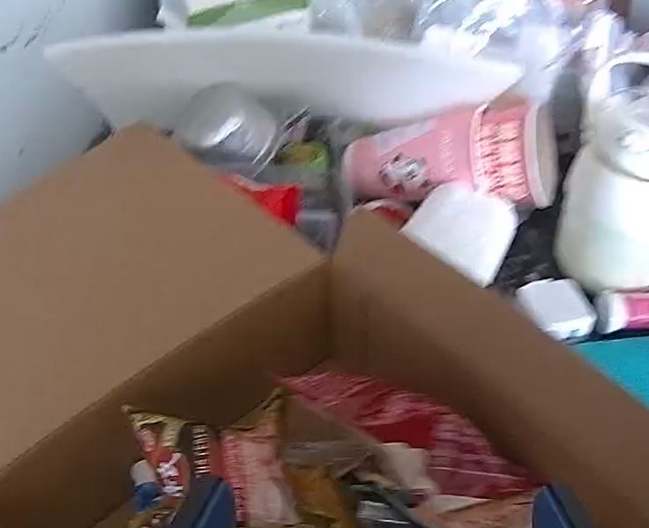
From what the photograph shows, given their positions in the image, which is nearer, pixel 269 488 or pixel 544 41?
pixel 269 488

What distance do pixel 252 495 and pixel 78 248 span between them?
0.668 ft

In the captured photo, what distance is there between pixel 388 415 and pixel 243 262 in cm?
13.4

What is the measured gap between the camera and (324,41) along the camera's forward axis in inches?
13.76

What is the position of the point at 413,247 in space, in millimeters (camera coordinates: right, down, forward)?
(43, -8, 262)

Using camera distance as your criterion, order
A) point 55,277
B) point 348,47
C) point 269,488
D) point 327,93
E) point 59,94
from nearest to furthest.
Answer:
1. point 269,488
2. point 55,277
3. point 348,47
4. point 327,93
5. point 59,94

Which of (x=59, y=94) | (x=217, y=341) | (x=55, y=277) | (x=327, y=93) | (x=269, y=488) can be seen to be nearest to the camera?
(x=269, y=488)

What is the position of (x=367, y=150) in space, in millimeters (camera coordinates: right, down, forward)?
(36, -101, 474)

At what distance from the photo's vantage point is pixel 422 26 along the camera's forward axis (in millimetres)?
483

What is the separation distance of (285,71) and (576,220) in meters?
0.250

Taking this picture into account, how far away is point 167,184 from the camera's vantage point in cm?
37.0

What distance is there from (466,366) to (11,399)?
232 mm

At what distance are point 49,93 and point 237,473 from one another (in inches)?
23.33

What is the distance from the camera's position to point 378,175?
0.465m

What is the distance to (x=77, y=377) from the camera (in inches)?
9.90

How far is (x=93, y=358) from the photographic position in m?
0.260

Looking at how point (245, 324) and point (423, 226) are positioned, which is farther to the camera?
point (423, 226)

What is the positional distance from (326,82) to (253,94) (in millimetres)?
66

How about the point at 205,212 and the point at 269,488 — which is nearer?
the point at 269,488

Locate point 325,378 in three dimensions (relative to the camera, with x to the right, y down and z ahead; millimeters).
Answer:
(0, 52, 246)

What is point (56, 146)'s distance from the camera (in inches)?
24.82

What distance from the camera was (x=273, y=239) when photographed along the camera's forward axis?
0.317 metres

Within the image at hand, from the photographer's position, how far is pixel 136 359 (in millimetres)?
257
